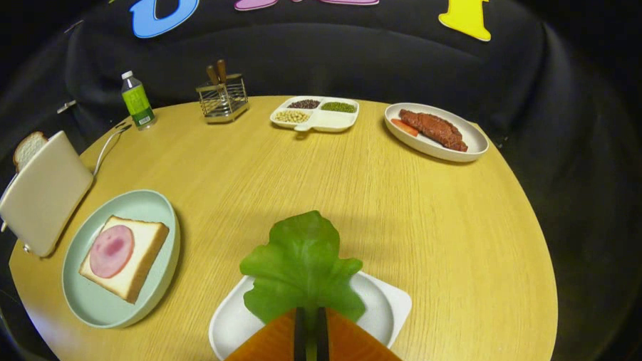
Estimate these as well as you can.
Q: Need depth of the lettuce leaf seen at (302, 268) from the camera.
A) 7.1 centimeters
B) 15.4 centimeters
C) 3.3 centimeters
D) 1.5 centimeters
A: B)
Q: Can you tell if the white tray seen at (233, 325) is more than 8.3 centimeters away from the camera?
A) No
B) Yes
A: B)
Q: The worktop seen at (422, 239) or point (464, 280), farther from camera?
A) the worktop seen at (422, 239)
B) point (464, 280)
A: A)
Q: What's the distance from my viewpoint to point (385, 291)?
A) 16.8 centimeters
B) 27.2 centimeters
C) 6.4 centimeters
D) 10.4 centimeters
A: A)
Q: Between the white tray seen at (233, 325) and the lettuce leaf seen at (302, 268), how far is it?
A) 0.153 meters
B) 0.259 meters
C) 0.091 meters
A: C)
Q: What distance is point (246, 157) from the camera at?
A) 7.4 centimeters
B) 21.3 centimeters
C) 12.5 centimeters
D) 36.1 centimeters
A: D)
